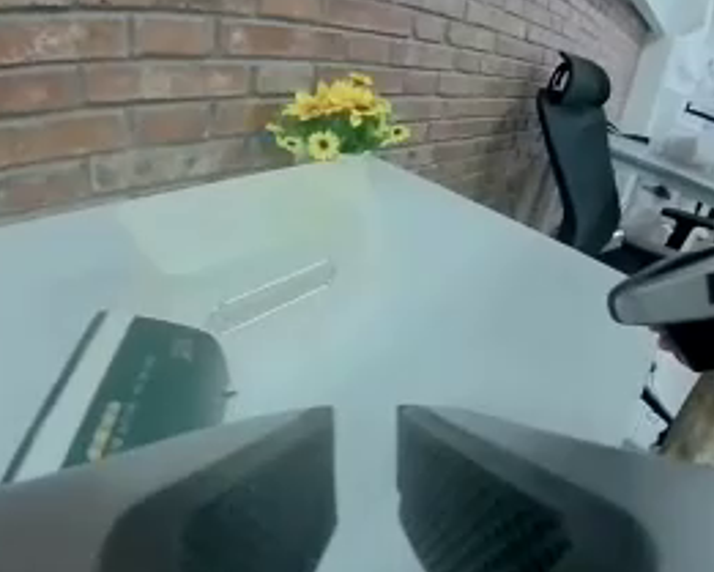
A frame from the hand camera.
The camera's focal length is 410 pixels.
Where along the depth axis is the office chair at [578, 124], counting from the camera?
115.8 centimeters

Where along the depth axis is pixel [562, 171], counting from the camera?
107.5 centimeters

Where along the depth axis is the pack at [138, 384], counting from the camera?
19.8 centimeters

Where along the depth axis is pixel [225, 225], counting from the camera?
30.9 centimeters

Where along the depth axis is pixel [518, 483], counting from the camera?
7.1 centimeters

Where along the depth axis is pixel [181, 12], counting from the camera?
42.1 centimeters

